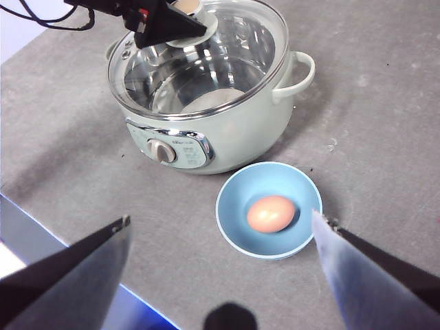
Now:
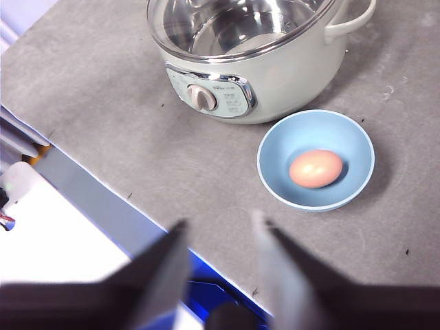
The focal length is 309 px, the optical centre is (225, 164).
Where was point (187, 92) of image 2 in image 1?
[147, 145]
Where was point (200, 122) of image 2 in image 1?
[160, 172]
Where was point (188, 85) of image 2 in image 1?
[148, 139]
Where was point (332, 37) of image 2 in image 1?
[279, 98]
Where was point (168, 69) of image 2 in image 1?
[128, 124]
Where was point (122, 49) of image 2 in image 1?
[82, 100]
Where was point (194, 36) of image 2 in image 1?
[154, 93]
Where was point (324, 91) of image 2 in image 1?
[276, 143]
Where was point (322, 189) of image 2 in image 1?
[278, 233]
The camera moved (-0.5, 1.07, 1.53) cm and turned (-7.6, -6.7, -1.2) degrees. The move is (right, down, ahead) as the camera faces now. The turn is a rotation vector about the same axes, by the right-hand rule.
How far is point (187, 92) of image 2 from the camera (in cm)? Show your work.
Match in image 1: (147, 145)
Lens distortion: small
Corrected for the turn = (147, 145) rotated by (7.6, 6.7, 1.2) degrees = (184, 103)
Shift in y = 103 − 92 = 11 px
Pixels from centre = 103 − 164 = -61 px
Depth = (focal length × move down − pixels from centre × move ahead) ÷ shift = (309 × 1.07 − (-61) × 1.53) ÷ 11 = (330.63 − (-93.33)) ÷ 11 = 423.96 ÷ 11 = 38.5 cm
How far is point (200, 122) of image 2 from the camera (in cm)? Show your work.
Match in image 1: (160, 172)
Lens distortion: small
Corrected for the turn = (160, 172) rotated by (7.6, 6.7, 1.2) degrees = (197, 130)
Shift in y = 130 − 122 = 8 px, too small to triangulate
Depth by eye ≈ 46.7 cm
